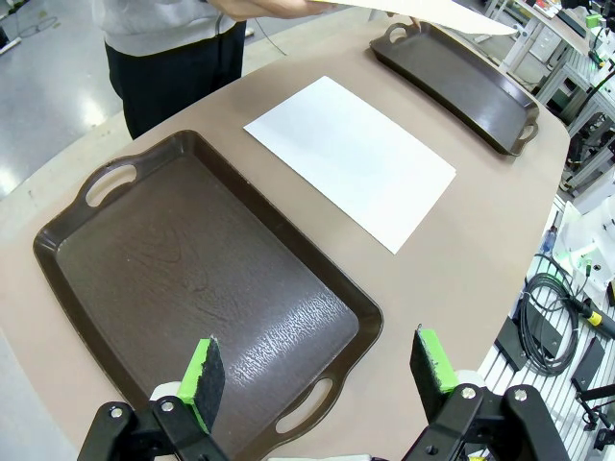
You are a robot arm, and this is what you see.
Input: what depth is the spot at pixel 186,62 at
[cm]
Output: 63.2 centimeters
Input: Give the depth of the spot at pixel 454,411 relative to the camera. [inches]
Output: 3.2 inches
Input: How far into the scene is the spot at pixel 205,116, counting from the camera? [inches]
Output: 20.6 inches
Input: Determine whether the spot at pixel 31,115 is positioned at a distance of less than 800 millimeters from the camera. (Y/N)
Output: N
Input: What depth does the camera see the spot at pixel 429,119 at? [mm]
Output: 615 millimeters
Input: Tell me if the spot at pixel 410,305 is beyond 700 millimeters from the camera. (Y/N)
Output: N
